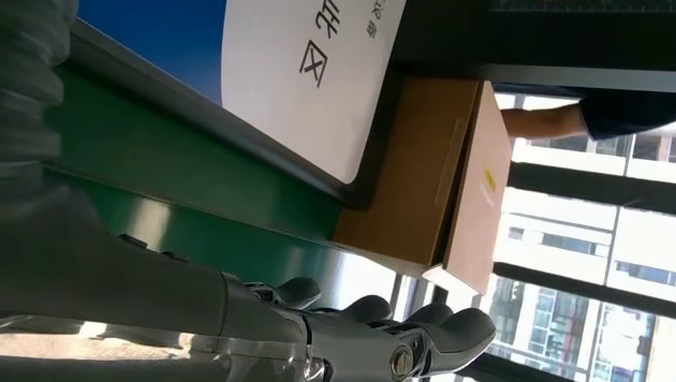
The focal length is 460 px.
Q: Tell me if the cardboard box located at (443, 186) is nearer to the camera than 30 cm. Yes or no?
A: No.
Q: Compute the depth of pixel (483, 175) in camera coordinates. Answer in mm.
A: 515 mm.
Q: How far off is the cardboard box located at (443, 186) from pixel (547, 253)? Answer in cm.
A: 288.8 cm.
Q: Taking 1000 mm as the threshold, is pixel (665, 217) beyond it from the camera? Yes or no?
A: Yes.
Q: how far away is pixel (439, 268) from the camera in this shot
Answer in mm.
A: 453 mm.
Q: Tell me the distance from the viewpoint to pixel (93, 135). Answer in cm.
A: 26.4 cm.
